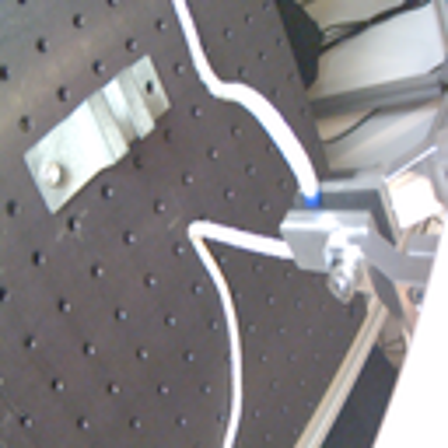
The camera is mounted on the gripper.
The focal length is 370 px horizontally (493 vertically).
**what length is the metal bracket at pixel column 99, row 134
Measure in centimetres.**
8.8 cm

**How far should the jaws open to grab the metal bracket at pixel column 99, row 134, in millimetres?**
34 mm

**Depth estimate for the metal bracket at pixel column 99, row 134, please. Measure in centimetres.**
18.4 cm

